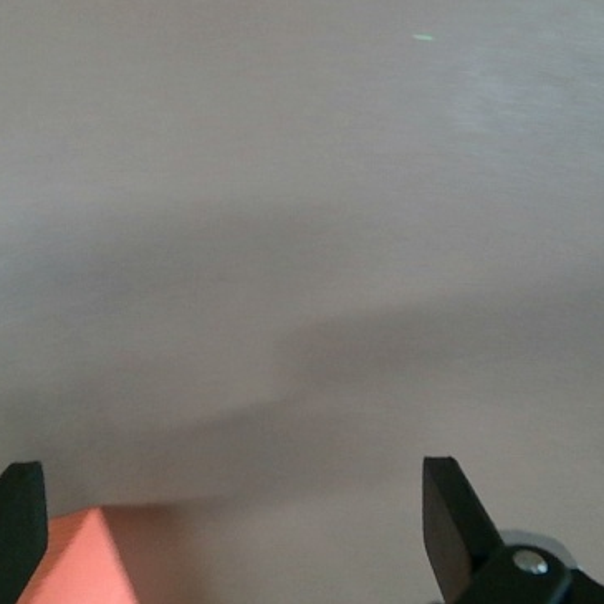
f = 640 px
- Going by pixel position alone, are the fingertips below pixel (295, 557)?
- No.
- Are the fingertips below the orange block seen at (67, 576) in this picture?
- No.
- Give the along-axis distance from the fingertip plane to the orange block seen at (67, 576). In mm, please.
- Approximately 44 millimetres.
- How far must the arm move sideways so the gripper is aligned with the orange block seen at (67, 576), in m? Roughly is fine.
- 0.06 metres left, roughly.
